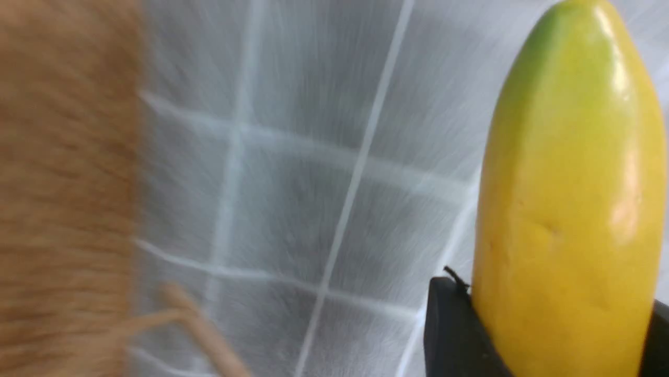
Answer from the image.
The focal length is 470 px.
Measured from the camera, the surface at [220, 30] is 13.9 cm away.
The surface at [369, 318] and the banana at [569, 209] are 11.0 cm apart.
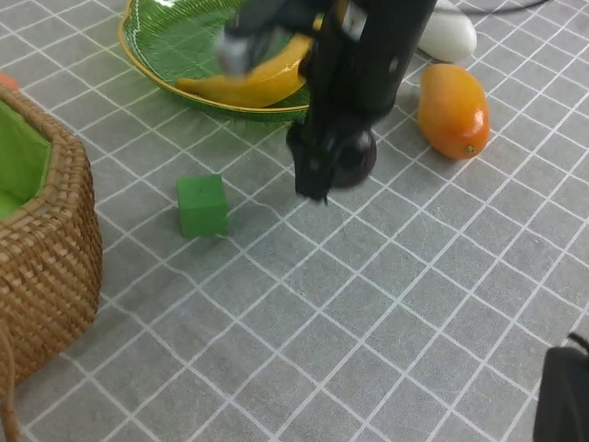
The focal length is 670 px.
Measured from the camera, the surface at [536, 160] is 66.1 cm away.
The surface at [533, 176] and the surface at [66, 103] are 44.9 cm apart.
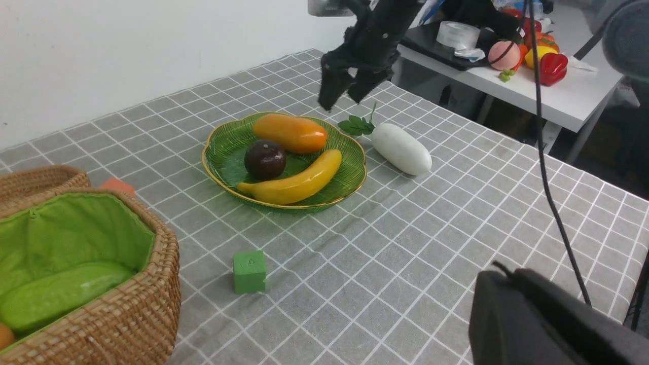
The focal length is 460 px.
Measured from the camera, the radish at [400, 148] is 75.6 cm away.
The radish at [400, 148] and the surface at [477, 49] are 61.2 cm apart.
